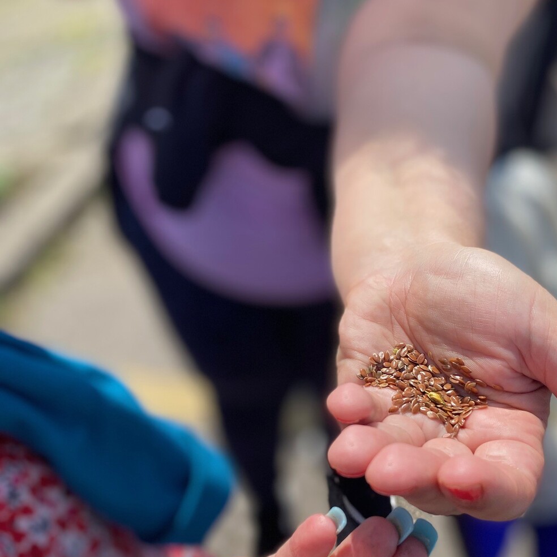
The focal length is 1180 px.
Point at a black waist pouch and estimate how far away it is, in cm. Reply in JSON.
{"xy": [213, 123], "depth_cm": 151.5}
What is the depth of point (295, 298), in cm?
168.5
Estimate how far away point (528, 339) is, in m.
1.124
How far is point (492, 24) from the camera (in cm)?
134.8
